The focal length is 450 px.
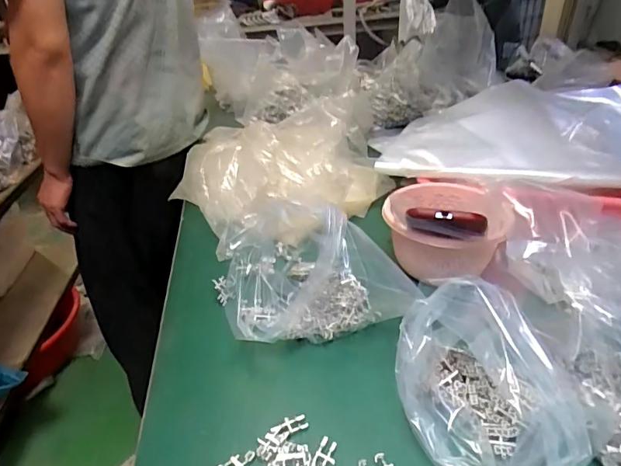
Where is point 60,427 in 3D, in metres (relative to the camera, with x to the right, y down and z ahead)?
(-0.707, 0.551, 1.235)

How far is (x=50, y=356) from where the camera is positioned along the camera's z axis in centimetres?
137.5

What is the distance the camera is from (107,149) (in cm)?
79.9

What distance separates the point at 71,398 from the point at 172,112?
37.58 inches

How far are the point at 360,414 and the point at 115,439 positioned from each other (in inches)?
41.89

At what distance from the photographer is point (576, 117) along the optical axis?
691 millimetres

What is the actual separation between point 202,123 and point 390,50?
522 millimetres

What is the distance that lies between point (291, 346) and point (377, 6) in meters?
1.892

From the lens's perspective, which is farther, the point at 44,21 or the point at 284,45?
the point at 284,45

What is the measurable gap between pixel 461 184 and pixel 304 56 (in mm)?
611

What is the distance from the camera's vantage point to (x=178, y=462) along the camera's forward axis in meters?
0.376

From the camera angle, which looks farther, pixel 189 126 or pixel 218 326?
pixel 189 126

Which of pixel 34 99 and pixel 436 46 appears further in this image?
pixel 436 46

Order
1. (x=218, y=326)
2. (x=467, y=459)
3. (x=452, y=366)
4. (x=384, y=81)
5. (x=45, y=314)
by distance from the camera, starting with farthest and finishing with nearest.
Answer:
(x=45, y=314)
(x=384, y=81)
(x=218, y=326)
(x=452, y=366)
(x=467, y=459)

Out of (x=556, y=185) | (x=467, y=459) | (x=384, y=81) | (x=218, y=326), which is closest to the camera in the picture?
(x=467, y=459)

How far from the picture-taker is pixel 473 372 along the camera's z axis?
44.5 cm

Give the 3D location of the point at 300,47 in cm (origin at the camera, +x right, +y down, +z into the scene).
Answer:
(-2.4, -43.0, 105.7)

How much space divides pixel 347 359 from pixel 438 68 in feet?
2.204

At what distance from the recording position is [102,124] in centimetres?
78.1

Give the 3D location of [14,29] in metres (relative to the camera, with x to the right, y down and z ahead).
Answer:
(-0.434, -0.299, 0.633)

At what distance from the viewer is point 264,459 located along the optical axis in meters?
0.384

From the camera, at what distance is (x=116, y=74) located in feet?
2.467

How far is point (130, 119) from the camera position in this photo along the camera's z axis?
0.784 meters
